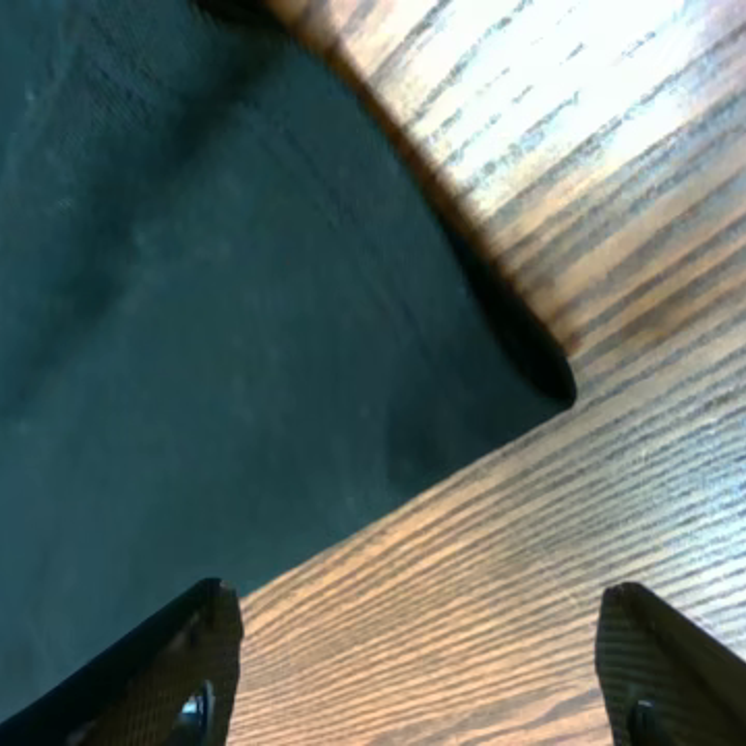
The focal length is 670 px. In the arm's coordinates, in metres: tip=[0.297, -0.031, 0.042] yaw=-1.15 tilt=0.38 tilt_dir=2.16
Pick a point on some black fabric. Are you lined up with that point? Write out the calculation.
Black fabric: pixel (135, 355)
Spot straight below the gripper: (509, 433)
Offset right in the image ≈ -0.097 m
Offset up in the image ≈ -0.001 m
Image right, in the arm's axes = (cos(yaw), sin(yaw)) = (cos(-1.15), sin(-1.15)) = (0.408, -0.913)
Image up, in the arm's axes = (-sin(yaw), cos(yaw)) = (0.913, 0.408)
Move = offset right × image right + offset up × image up = -0.097 × (0.408, -0.913) + (-0.001) × (0.913, 0.408) = (-0.040, 0.088) m
Target = tip + move = (0.297, -0.031) + (-0.040, 0.088) = (0.257, 0.057) m
Length of the move = √((-0.040)² + 0.088²) = 0.097 m
Lined up (within 0.02 m)? 0.097 ≥ 0.02, so no
